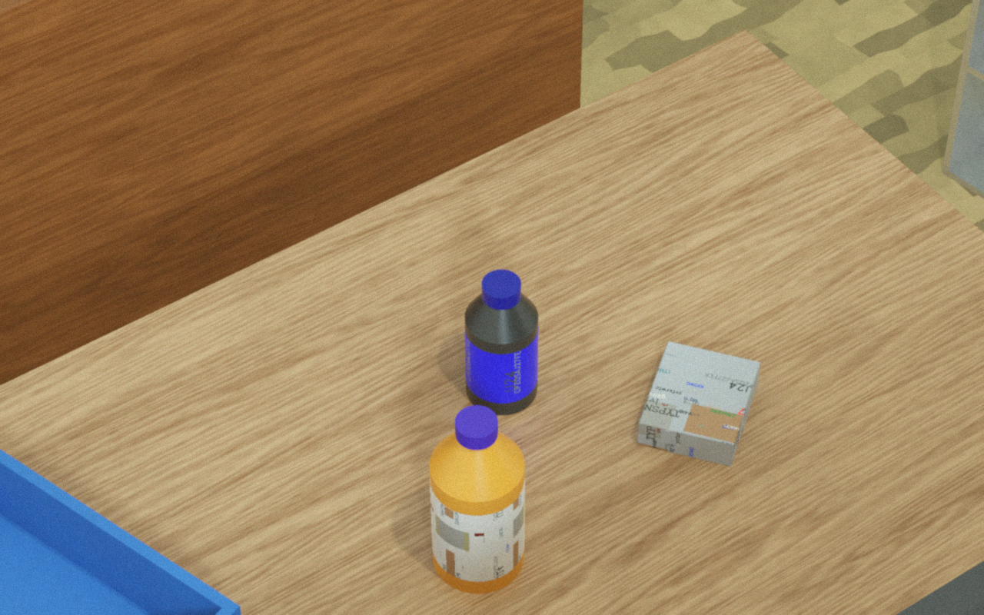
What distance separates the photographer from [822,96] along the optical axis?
2145 mm

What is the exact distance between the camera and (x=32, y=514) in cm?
178.9

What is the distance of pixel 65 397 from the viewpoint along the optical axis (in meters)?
1.909

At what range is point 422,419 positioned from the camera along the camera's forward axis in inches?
74.49

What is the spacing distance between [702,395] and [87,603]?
49.2cm

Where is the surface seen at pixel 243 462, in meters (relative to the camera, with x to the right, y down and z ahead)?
(-0.191, 0.119, 1.863)

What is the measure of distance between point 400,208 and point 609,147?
7.65 inches

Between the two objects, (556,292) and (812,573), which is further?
(556,292)

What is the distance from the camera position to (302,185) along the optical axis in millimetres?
2391

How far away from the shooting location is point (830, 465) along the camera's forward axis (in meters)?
1.858

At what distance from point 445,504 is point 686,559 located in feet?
0.663

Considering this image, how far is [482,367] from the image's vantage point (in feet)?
6.100

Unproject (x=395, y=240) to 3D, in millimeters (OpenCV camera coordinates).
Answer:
(-81, -56, 2026)

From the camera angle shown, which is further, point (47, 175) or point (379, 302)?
point (47, 175)

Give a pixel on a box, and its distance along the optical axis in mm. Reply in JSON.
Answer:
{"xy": [699, 403], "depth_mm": 1866}

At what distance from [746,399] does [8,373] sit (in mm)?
791

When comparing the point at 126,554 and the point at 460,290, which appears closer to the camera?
the point at 126,554

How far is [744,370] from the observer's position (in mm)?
1889
